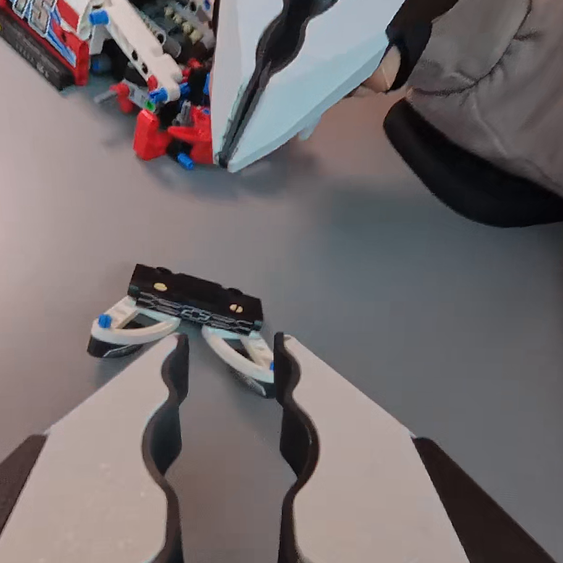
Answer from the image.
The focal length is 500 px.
The small sub-assembly seen at (196, 307) lies at roughly 195 millimetres from the camera.
The spot at (373, 165) is at a depth of 362 millimetres.
From the spot at (261, 104) to the small sub-assembly seen at (196, 307) it is 73 millimetres.
